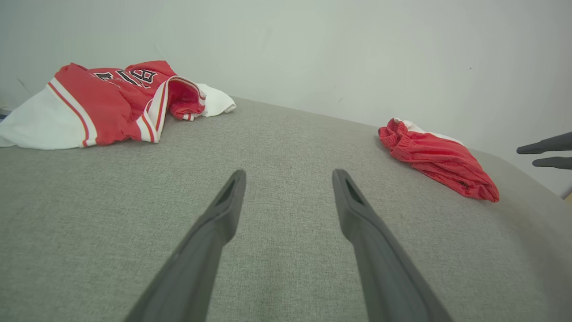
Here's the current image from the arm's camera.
[request] What is the distance between the camera and the spot at (355, 127) in mm?
[reply] It's 439 millimeters away.
[request] Is the spot at (386, 111) more than 400 millimeters from where the picture was taken? Write 1 for yes and 0 for no.
[reply] 1
[request] Of the spot at (59, 269) and the spot at (158, 160), which has the smaller depth?
[reply] The spot at (59, 269) sits closer.
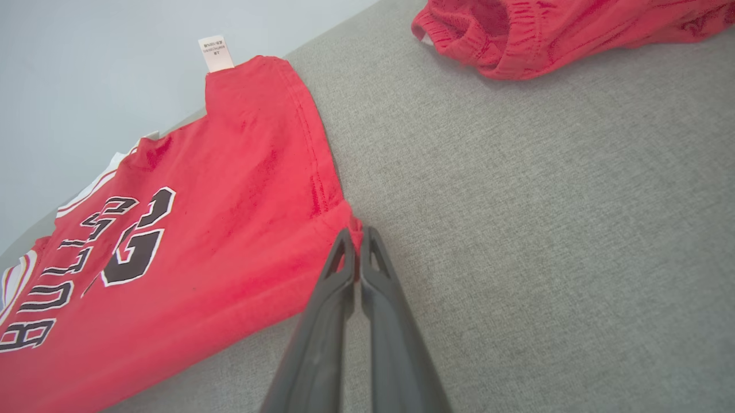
[request] What is the distance between the camera and the spot at (541, 68) in mm?
[reply] It's 166 millimeters away.
[request] Is the spot at (197, 144) more than 500 millimeters from where the picture was taken? Write 1 for yes and 0 for no.
[reply] 0
[request] Of the spot at (258, 115) and the spot at (657, 341), which has the smaller depth?
[reply] The spot at (657, 341) sits closer.
